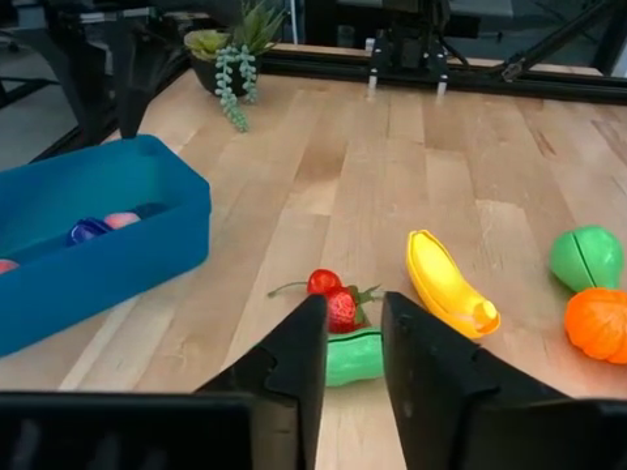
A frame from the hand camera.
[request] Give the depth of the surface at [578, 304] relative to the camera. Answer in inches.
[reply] around 11.2 inches
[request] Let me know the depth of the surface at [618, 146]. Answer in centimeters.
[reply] around 52.4 centimeters
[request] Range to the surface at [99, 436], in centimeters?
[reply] around 3.5 centimeters
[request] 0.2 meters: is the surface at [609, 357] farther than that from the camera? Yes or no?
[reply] yes
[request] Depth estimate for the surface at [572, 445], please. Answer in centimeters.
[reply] around 3.7 centimeters
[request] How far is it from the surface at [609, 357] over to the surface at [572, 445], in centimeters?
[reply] around 29.1 centimeters
